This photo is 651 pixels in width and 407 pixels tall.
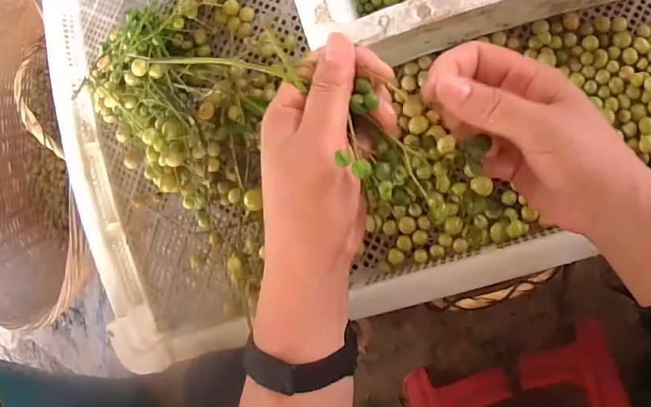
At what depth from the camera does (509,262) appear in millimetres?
357

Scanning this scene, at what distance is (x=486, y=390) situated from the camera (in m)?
0.771

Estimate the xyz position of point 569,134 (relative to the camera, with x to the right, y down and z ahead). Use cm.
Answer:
(11.6, -3.5, 20.9)

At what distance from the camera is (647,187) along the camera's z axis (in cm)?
20.4

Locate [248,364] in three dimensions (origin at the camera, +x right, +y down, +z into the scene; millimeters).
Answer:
(-49, 95, 279)

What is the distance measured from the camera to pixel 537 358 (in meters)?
0.728

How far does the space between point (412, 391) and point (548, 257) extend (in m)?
0.648

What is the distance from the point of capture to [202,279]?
0.505 m

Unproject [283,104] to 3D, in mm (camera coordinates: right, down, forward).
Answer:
(-23, -52, 251)

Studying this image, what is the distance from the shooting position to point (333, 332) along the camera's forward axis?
0.273 metres

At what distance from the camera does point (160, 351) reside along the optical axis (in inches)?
18.92

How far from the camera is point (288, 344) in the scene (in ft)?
0.854

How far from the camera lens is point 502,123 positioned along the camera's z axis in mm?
219
